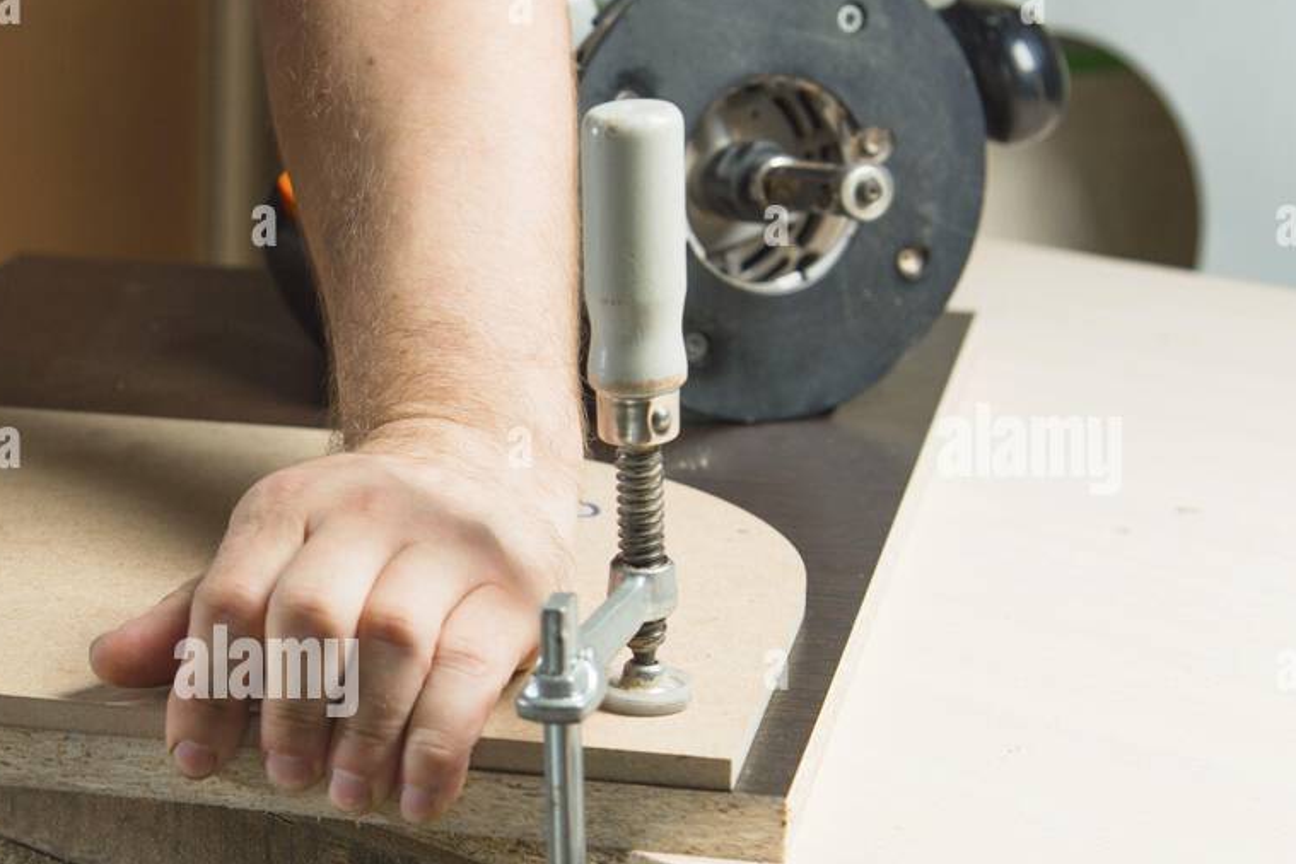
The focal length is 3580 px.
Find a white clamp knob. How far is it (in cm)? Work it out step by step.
Location: (630, 250)
Edge pixels: (630, 99), (630, 441)
Size in the image = 441 - 99 = 342 px
True size: about 9.7 cm
Depth = focal length * true size / size in the image = 3580 * 9.7 / 342 = 101.5 cm
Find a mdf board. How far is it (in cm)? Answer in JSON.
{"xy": [53, 557], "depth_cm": 122.8}
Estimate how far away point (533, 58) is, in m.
1.306
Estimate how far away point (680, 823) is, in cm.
106.9
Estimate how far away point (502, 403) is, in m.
1.208
